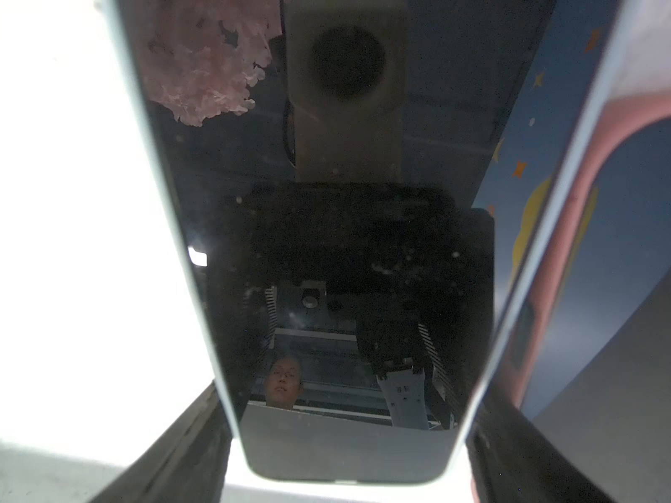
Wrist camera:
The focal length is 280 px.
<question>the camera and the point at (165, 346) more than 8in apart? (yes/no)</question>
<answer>no</answer>
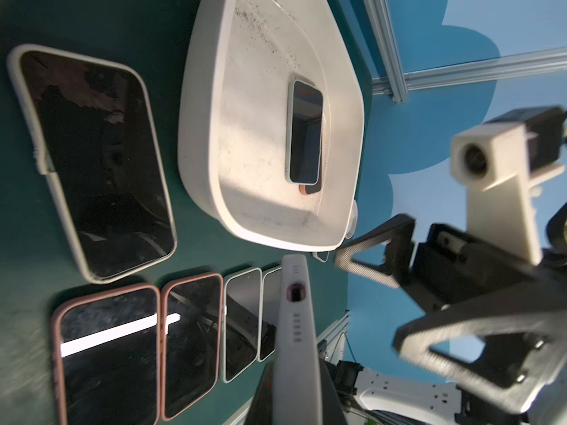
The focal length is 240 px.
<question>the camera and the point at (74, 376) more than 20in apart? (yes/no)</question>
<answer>no</answer>
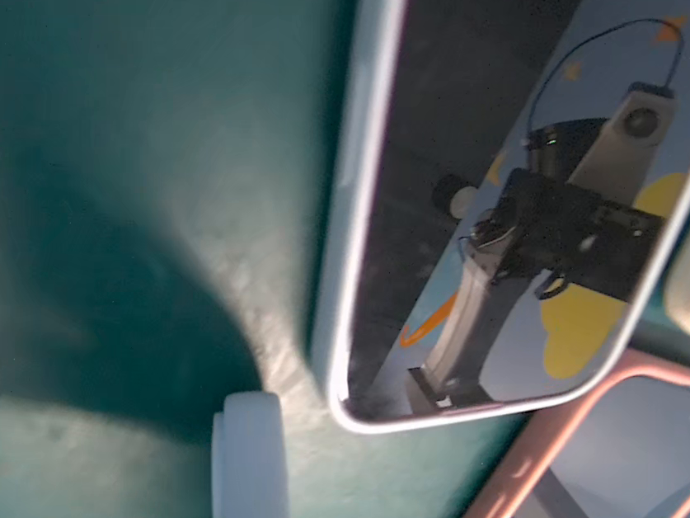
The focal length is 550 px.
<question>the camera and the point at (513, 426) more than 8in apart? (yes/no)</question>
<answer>no</answer>
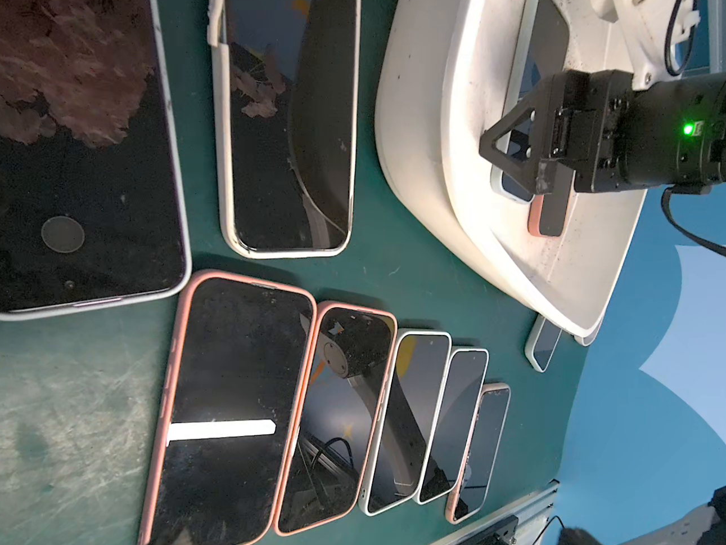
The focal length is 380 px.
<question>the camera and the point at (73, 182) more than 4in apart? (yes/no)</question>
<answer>yes</answer>
